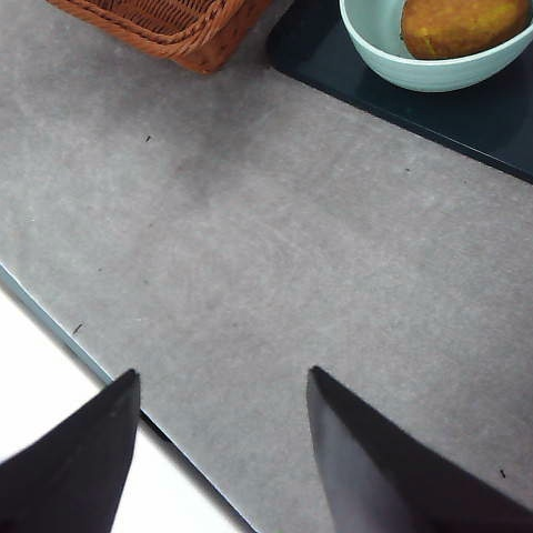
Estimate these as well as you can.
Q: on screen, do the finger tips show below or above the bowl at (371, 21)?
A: below
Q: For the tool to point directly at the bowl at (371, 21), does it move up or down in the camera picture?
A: up
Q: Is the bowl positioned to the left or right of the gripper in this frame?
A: right
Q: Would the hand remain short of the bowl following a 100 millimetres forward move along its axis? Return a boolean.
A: true
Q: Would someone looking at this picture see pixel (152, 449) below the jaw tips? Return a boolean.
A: true
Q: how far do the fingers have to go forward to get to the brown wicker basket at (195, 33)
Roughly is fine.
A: 262 millimetres
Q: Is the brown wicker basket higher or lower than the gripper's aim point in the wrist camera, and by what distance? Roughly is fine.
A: up 95 millimetres
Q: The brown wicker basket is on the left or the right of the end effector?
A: left
